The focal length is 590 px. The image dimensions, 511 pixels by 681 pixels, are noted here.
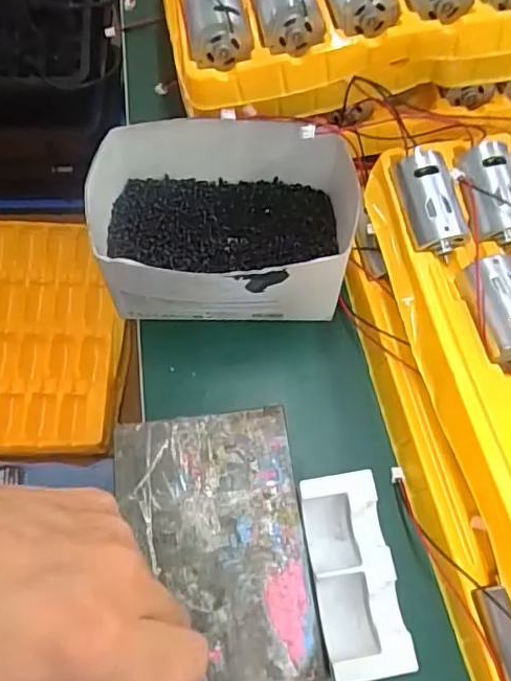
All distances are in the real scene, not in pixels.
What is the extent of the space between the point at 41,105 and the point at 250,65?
536mm

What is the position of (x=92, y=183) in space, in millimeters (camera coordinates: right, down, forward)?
(-93, -90, 333)

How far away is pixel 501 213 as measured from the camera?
343mm

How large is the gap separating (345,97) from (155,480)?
25.8 centimetres

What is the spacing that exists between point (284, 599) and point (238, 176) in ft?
0.852

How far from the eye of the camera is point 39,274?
0.905m

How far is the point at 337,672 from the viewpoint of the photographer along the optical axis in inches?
11.13

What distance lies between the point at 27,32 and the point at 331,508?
77.0 cm

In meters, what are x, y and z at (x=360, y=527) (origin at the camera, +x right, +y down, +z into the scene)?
(0.054, 0.096, 0.308)

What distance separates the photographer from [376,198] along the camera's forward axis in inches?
14.38

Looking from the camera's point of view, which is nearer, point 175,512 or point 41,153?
point 175,512

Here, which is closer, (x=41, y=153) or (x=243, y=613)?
(x=243, y=613)

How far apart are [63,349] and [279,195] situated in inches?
22.46

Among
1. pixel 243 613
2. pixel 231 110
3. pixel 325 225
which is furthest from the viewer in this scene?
pixel 325 225

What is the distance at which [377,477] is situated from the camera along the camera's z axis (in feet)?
1.131

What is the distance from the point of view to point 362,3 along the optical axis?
1.014 feet

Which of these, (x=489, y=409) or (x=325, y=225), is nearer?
(x=489, y=409)

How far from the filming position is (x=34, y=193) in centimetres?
91.5

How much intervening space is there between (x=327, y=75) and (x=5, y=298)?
2.284 feet

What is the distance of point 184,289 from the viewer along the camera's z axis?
1.065 ft

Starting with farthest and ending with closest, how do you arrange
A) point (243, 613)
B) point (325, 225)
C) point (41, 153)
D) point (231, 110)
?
1. point (41, 153)
2. point (325, 225)
3. point (231, 110)
4. point (243, 613)

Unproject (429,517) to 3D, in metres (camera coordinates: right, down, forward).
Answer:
(0.097, 0.098, 0.333)

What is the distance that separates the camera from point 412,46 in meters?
0.327
